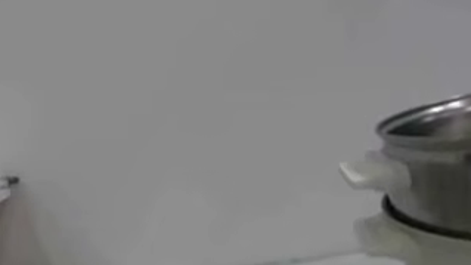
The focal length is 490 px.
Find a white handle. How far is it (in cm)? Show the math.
Pixel: (377, 173)
Edge pixels: (340, 171), (408, 171)
Apparent size = 408 − 340 = 68 px
Real size ≈ 5.7 cm
Distance from the camera = focal length × real size ÷ apparent size = 490 × 5.7 ÷ 68 = 41.1 cm
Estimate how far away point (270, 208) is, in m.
0.751
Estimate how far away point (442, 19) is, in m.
0.653
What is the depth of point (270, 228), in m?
0.759
